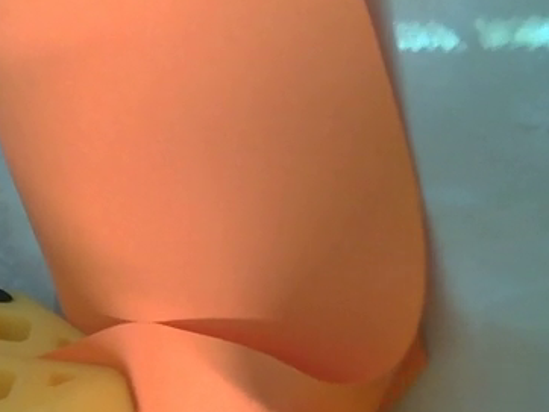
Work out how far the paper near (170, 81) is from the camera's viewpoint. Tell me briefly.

Roughly 9.5cm.

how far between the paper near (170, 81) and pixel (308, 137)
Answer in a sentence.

The distance is about 2.7cm.

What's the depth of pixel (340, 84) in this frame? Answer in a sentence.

That's 7.6cm.

